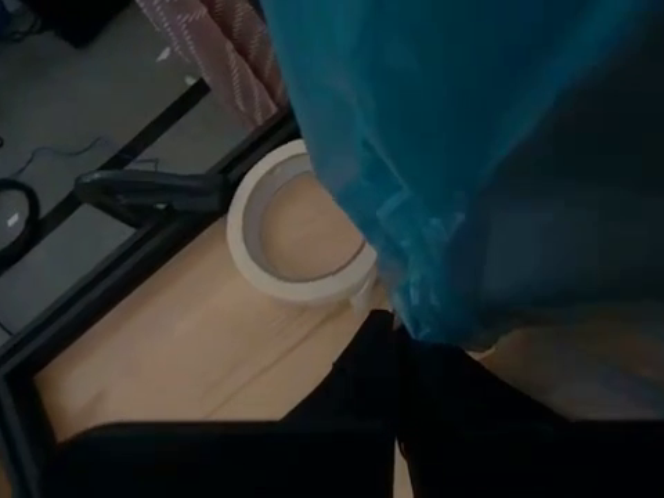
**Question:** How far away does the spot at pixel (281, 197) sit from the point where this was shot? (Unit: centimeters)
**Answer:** About 27 cm from the camera.

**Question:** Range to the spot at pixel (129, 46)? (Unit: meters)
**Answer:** 1.51 m or so.

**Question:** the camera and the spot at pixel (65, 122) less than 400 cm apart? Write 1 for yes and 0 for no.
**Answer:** 1

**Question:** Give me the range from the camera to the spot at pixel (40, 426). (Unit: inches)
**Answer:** Close to 11 in.

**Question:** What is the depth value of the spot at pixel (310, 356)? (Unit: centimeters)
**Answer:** Close to 24 cm.

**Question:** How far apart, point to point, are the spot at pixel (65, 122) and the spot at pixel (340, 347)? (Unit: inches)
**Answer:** 63 in

